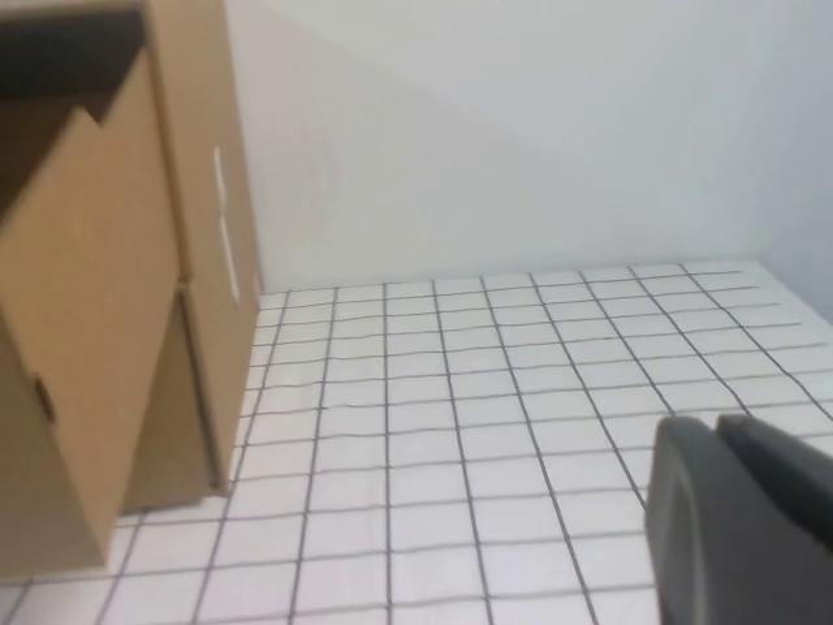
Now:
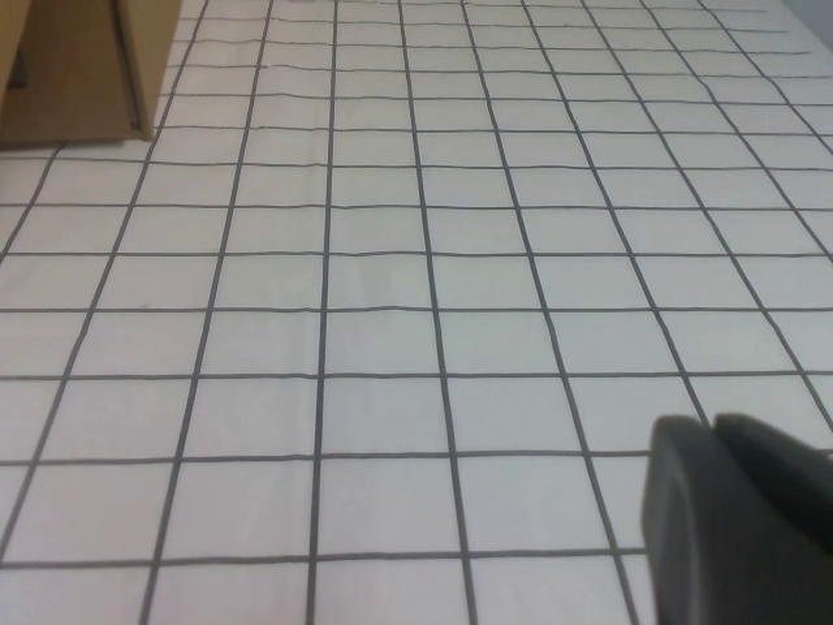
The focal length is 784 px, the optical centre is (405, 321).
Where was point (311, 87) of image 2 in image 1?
[368, 426]
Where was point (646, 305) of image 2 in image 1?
out of view
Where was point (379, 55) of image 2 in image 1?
[426, 386]
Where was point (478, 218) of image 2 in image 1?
[531, 556]
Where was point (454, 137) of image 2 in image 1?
[501, 467]
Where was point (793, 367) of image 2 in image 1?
out of view
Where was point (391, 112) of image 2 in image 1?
[441, 445]
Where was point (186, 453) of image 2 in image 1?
out of view
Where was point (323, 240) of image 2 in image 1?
[386, 593]
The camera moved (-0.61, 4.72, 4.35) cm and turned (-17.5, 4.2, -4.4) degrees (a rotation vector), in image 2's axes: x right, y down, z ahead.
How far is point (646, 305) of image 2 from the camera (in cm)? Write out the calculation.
In image 1: out of view, so can't triangulate
Depth ~ 34.7 cm
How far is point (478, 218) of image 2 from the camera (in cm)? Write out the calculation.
In image 1: (531, 556)
Lens distortion: small
Without the rotation = (531, 556) rotated by (17.5, -4.2, 4.4) degrees = (460, 315)
Shift in y = 315 - 218 = 97 px
Pixels from centre = 315 - 321 = -6 px
Depth = (focal length * move down - pixels from centre * move ahead) / shift = (784 * 4.72 - (-6) * 4.35) / 97 = (3700.48 - (-26.1)) / 97 = 3726.58 / 97 = 38.4 cm
